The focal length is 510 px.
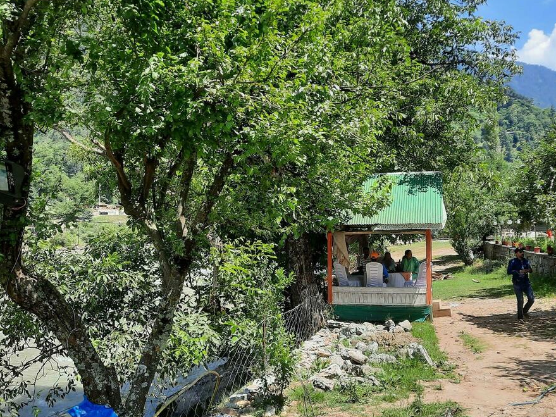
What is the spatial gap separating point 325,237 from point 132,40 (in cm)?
1003

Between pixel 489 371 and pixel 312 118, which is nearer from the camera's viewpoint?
pixel 312 118

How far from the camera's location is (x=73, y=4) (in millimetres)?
4822

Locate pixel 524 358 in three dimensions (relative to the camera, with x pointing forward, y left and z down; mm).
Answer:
(9470, -4560, 2774)

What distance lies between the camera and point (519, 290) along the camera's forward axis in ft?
40.4

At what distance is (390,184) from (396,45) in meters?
2.99

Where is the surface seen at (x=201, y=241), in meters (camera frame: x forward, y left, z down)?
(5.62, 0.84, 0.36)

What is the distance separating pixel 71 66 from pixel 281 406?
5.73 m

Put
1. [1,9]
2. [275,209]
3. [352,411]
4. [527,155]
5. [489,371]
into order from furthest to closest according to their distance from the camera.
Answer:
[527,155] > [489,371] > [352,411] > [275,209] > [1,9]

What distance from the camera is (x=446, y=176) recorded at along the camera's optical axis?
15.8m

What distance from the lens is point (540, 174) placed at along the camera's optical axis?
13.6m

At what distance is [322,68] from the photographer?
6.03 meters

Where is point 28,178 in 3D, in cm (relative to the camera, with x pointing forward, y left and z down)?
(458, 224, -27)

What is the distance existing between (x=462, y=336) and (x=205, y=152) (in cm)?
869

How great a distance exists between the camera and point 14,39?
443 centimetres

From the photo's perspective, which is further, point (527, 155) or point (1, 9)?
point (527, 155)

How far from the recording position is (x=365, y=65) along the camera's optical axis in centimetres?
896

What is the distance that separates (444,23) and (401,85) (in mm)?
4304

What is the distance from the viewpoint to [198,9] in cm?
495

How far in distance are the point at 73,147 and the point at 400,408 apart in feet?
18.7

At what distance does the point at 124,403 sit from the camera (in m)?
5.25

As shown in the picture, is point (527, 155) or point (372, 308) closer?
point (372, 308)

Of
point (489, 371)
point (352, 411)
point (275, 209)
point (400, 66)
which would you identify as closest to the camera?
point (275, 209)
